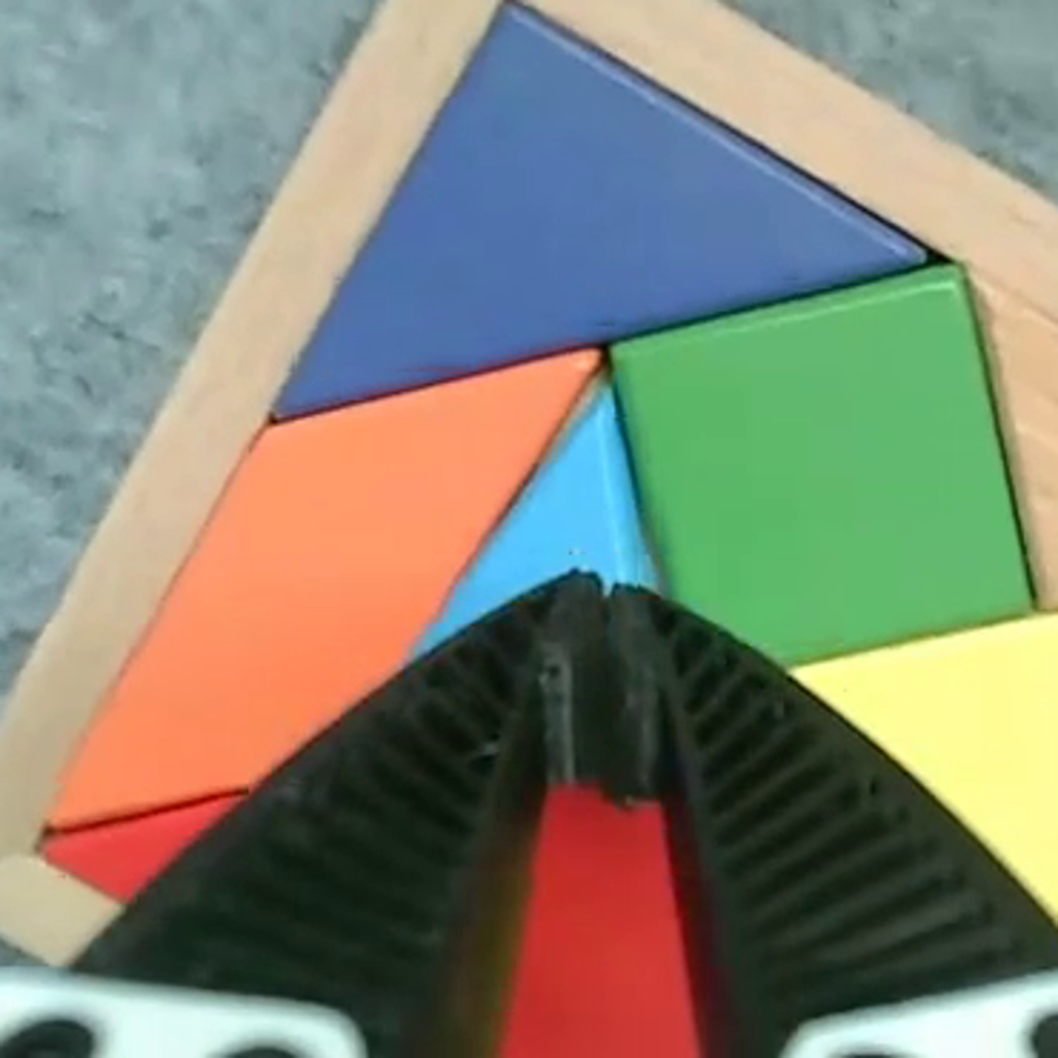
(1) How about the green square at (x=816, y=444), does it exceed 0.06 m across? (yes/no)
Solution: no
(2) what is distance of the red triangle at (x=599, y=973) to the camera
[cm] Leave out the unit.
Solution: 13.6
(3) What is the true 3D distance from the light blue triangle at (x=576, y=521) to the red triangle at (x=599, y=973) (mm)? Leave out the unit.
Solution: 48
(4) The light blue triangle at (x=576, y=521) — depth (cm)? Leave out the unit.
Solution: 13.2
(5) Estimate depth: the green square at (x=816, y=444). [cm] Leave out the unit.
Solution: 12.9
